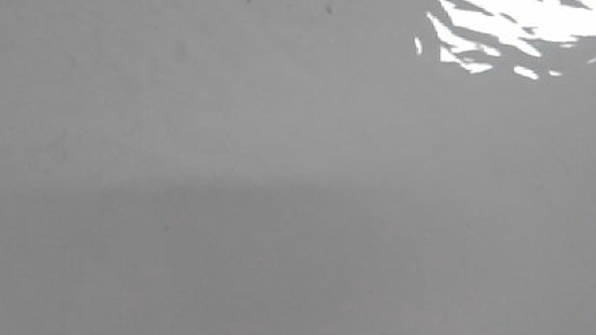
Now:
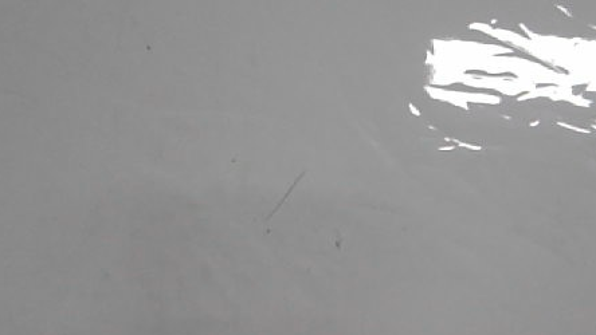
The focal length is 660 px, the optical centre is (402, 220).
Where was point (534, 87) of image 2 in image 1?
out of view
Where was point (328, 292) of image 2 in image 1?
[321, 61]
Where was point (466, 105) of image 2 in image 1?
out of view
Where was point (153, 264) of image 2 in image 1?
[122, 43]
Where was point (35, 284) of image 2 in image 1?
out of view
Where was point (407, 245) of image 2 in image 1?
[408, 3]
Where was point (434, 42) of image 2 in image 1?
out of view
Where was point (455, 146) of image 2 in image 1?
out of view
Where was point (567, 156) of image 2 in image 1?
out of view
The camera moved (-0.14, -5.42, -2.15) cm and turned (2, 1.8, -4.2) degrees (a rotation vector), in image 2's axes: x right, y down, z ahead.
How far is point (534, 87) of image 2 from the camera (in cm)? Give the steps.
Same point in image 1: out of view, so can't triangulate
Depth ~ 18.9 cm
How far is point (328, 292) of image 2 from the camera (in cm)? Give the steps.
Same point in image 1: (321, 61)
Lens distortion: small
With the camera's turn undone = (321, 61) rotated by (-2, -1.8, 4.2) degrees = (312, 78)
Shift in y = 78 - 292 = -214 px
Pixels from centre = 78 - 220 = -142 px
Depth = (focal length * move down - pixels from centre * move ahead) / shift = (660 * (-5.42) - (-142) * (-2.15)) / (-214) = (-3577.2 - 305.3) / (-214) = -3882.5 / (-214) = 18.1 cm
